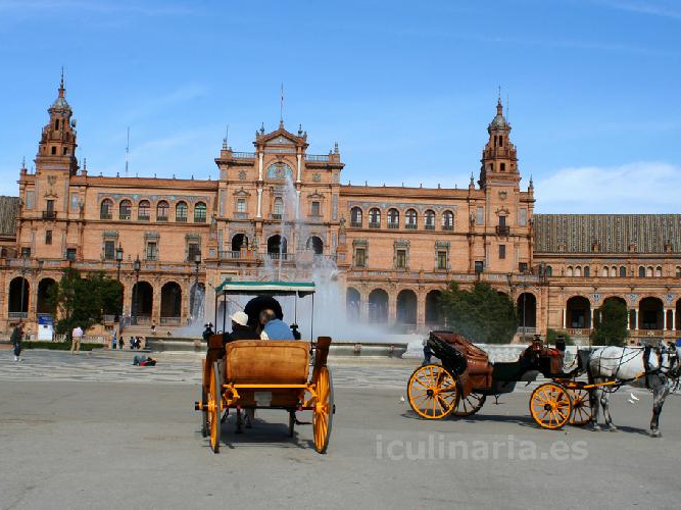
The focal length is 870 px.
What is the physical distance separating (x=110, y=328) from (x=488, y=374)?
5835cm

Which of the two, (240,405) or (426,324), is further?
(426,324)

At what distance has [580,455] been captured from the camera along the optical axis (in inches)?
465

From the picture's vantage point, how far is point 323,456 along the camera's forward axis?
10.8 m

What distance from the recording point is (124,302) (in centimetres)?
7764

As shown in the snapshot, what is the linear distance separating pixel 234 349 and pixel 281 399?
1.01 m

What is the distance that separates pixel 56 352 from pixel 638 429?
1438 inches

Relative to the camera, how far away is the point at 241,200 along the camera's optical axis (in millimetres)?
78912

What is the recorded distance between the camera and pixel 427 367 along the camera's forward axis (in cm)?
1519

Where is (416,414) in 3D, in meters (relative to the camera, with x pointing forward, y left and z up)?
(16.37, -1.42, -3.00)

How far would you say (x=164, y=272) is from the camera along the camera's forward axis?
78941 mm

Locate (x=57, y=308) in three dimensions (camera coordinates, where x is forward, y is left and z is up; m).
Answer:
(65.65, 21.24, -4.03)

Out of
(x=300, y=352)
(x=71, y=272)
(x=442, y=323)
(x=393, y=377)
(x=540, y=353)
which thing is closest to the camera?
(x=300, y=352)

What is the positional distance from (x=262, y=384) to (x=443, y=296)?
5919cm

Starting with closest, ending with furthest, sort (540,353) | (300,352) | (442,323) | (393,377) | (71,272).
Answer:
(300,352), (540,353), (393,377), (71,272), (442,323)

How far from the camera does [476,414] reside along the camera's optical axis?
17.0 meters

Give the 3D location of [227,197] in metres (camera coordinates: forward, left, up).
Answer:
(78.60, 10.20, 5.19)

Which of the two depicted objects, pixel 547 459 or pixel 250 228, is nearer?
pixel 547 459

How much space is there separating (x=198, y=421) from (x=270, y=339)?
3.13 meters

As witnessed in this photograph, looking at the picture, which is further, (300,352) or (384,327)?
(384,327)

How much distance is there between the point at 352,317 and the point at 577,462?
66.3 m

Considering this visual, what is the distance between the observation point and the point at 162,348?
38.1m

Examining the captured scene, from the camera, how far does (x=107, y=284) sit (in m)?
63.7
